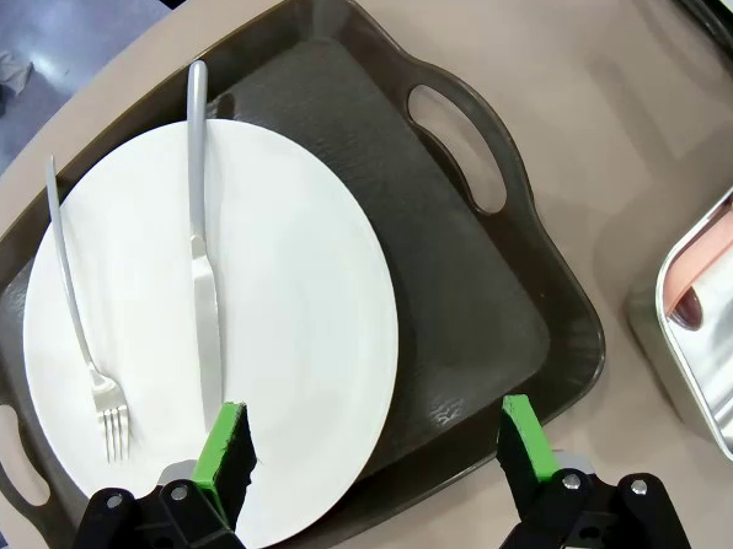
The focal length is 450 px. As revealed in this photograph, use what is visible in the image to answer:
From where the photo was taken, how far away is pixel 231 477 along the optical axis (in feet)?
0.362

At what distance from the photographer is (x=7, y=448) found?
0.261m

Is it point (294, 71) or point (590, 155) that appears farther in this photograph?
point (294, 71)

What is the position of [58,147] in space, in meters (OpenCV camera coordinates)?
(-0.246, -0.103, 0.288)

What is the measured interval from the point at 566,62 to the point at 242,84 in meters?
0.213

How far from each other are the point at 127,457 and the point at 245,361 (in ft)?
0.342

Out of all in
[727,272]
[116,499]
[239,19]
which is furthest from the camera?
[239,19]

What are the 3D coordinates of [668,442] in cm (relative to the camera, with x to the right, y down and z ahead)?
(17.9, 9.8, 20.8)

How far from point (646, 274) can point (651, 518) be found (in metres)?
0.190

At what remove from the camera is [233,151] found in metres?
0.239

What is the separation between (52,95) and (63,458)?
1.363 meters

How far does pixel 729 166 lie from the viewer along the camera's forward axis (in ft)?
0.738

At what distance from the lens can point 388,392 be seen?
0.693 ft

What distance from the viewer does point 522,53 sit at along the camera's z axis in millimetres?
252

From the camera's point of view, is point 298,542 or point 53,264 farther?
point 53,264

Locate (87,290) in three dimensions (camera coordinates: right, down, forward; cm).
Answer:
(-17.9, 0.9, 24.9)

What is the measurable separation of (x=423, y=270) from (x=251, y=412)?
4.74 inches

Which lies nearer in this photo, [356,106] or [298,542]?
[298,542]

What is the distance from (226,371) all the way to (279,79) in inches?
7.26

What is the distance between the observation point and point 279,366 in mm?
228

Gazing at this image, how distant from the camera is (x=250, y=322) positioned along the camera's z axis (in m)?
0.234

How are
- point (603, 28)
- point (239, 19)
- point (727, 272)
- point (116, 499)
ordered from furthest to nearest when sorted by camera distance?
point (239, 19)
point (603, 28)
point (727, 272)
point (116, 499)

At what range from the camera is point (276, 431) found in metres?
0.222
